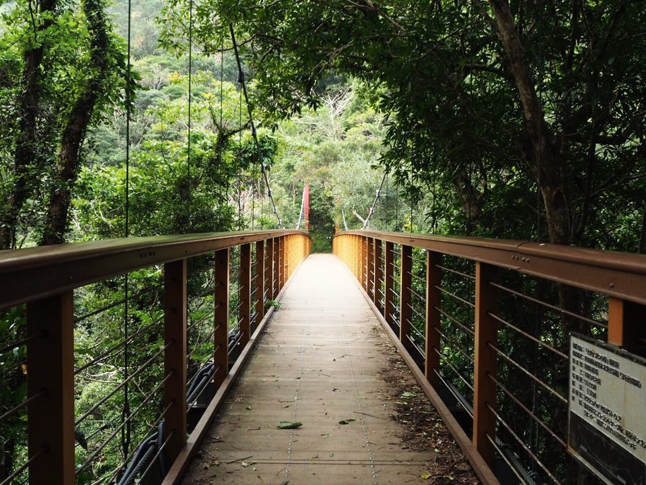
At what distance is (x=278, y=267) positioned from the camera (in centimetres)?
617

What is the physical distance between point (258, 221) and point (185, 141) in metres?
3.75

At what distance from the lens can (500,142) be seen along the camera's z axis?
288 cm

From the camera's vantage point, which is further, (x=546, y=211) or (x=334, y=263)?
(x=334, y=263)

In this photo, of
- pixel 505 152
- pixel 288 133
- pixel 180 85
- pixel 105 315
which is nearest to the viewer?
pixel 505 152

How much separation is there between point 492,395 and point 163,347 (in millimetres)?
1159

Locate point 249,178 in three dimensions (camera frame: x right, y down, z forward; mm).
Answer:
(-1507, -1311, 10882)

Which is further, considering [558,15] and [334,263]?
[334,263]

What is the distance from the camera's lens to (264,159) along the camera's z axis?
9.05 metres

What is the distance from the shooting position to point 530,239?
128 inches

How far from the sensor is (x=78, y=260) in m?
1.03

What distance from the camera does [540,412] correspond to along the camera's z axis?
362cm

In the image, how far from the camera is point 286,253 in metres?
7.85

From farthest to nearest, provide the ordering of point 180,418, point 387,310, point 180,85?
point 180,85
point 387,310
point 180,418

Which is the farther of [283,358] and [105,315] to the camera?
[105,315]

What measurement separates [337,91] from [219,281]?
2398 centimetres

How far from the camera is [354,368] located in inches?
129

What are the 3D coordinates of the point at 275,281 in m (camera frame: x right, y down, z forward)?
(-0.53, 0.44, 5.91)

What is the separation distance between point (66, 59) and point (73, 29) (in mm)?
434

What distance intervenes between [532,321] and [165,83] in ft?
59.7

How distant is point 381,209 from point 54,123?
10351 mm

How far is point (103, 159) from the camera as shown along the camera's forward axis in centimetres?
1317

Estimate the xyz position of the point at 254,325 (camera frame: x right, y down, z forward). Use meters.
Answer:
(-0.54, 0.65, 4.19)
